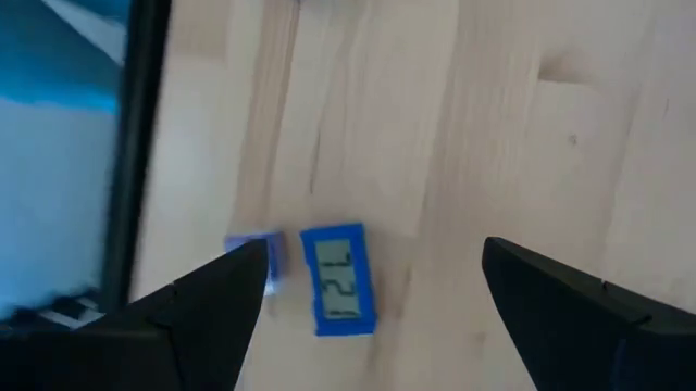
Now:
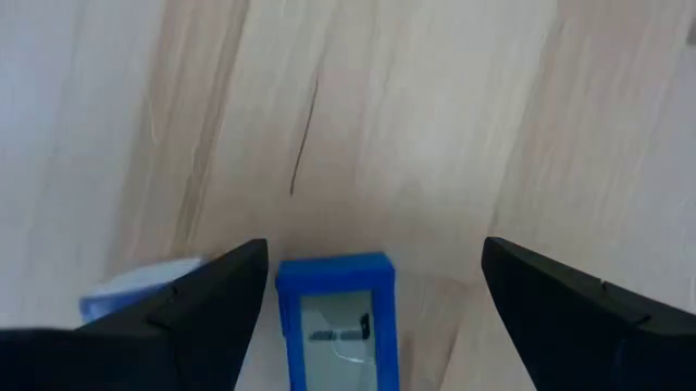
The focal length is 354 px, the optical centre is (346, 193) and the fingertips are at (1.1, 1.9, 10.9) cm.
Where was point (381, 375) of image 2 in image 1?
[358, 287]
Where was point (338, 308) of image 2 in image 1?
[334, 249]
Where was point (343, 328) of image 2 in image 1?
[337, 260]
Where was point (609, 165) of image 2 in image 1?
[497, 157]
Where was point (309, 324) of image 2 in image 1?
[320, 258]
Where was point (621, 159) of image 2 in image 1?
[504, 152]
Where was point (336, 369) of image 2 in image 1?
[336, 282]
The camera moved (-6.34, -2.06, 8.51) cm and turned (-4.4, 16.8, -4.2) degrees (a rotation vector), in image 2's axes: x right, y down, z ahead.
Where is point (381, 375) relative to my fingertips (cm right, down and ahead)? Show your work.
Match in image 1: (358, 287)
Lens distortion: small
Corrected for the turn = (358, 287) rotated by (4.4, -16.8, 4.2) degrees = (247, 258)
Disparity in x = 247 - 381 = -134 px
Pixels from centre = 247 - 346 = -99 px
Depth = (focal length * move right - pixels from centre * move ahead) / disparity = (354 * (-6.34) - (-99) * 8.51) / (-134) = (-2244.36 - (-842.49)) / (-134) = -1401.87 / (-134) = 10.5 cm
Right of the camera = (x - centre x) * depth / focal length = (381 - 346) * 10.5 / 354 = 1.0 cm
Down from the camera = (y - centre y) * depth / focal length = (375 - 193) * 10.5 / 354 = 5.4 cm
From the fingertips = (right, down, depth) - fingertips = (1.0, 5.4, 10.5) - (1.1, 1.9, 10.9) = (-0.1, 3.5, -0.4) cm
Would closing now pinch that exact spot? no
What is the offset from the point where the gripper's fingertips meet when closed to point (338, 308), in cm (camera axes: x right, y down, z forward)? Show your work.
Match in image 1: (334, 249)
Lens distortion: small
Corrected for the turn = (334, 249) rotated by (4.4, -16.8, 4.2) degrees = (223, 219)
Disparity in x = 223 - 338 = -115 px
Pixels from centre = 223 - 346 = -123 px
Depth = (focal length * move right - pixels from centre * move ahead) / disparity = (354 * (-6.34) - (-123) * 8.51) / (-115) = (-2244.36 - (-1046.73)) / (-115) = -1197.63 / (-115) = 10.4 cm
Right of the camera = (x - centre x) * depth / focal length = (338 - 346) * 10.4 / 354 = -0.2 cm
Down from the camera = (y - centre y) * depth / focal length = (308 - 193) * 10.4 / 354 = 3.4 cm
From the fingertips = (right, down, depth) - fingertips = (-0.2, 3.4, 10.4) - (1.1, 1.9, 10.9) = (-1.3, 1.5, -0.5) cm
Would closing now pinch that exact spot? maybe
